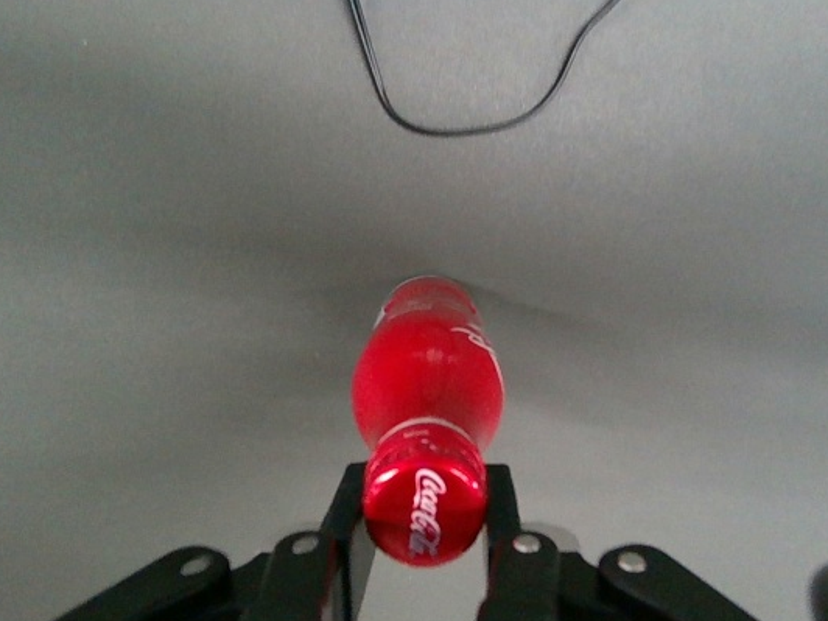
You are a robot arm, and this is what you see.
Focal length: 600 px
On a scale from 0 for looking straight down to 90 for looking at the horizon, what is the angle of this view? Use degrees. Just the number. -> 11
